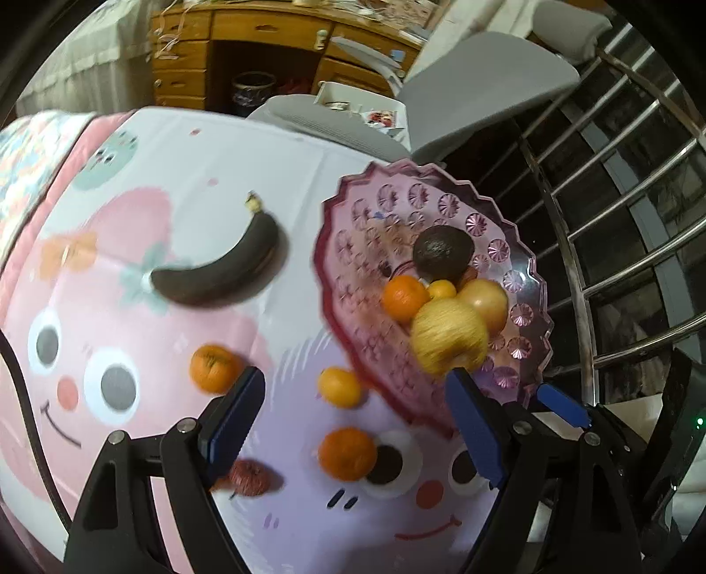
### what depth is the point at x=340, y=531 at
No need to be exact.
18cm

### whats closer to the camera the cloth located at x=133, y=336 or the point at x=433, y=478
Don't guess: give 'None' if it isn't shown.
the cloth located at x=133, y=336

### How far away does the point at x=553, y=191 sit from the point where this was shot? No need to be exact.
42cm

### Does the tangerine located at x=405, y=298 sit beyond the 40cm mark from the camera? Don't guess: give 'None' if it isn't shown.
no

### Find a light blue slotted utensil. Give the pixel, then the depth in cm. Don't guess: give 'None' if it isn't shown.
None

